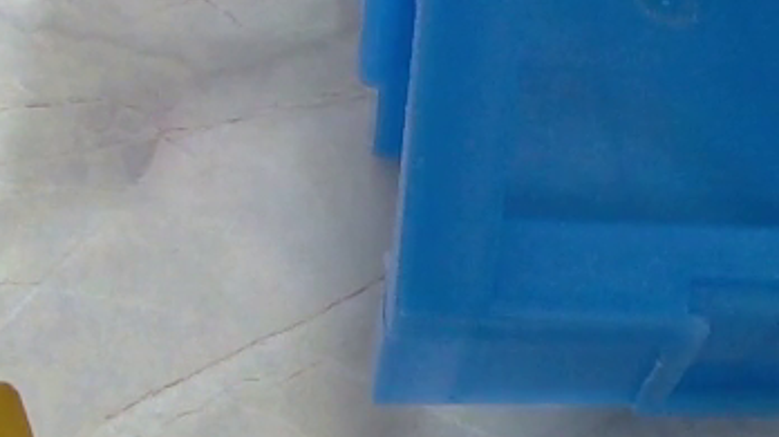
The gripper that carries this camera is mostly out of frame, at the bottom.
Input: The blue bin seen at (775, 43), left of the hand or right of it?
a: right b: left
Output: a
Input: Tell me the along-axis distance from the gripper's tips to the blue bin.
a: 80 mm b: 143 mm
Output: b
